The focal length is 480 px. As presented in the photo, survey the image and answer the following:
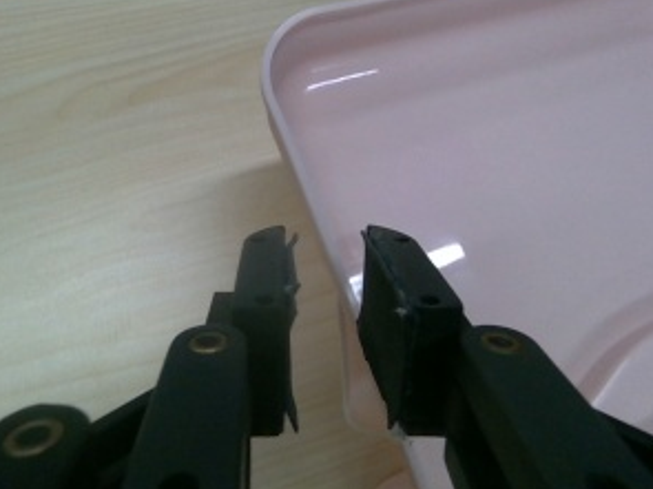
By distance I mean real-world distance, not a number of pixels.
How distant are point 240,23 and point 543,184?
6.62 inches

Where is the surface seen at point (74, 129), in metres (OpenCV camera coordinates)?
(-0.119, -0.054, 0.215)

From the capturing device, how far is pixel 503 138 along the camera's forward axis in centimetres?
21.5

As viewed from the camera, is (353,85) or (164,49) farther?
(164,49)

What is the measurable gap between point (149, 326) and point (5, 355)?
6.1 cm

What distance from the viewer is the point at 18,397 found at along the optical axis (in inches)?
7.58

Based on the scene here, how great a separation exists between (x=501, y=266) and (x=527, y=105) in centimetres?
7.5

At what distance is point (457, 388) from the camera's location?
7.9 centimetres

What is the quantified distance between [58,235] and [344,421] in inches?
6.23

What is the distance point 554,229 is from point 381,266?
0.15 meters

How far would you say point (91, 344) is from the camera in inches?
8.03

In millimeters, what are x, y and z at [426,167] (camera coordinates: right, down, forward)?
(41, -32, 205)

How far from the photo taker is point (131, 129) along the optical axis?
0.731 ft

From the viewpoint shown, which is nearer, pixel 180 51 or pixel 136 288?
pixel 136 288

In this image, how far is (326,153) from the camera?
19.5 centimetres

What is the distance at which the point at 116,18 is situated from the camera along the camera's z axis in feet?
0.75

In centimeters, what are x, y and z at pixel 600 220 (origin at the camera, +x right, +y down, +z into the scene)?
(11.9, -1.1, 22.1)

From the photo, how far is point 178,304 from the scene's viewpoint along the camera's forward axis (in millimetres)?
217

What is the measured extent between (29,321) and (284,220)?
124 millimetres

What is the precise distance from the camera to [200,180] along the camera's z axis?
9.00 inches
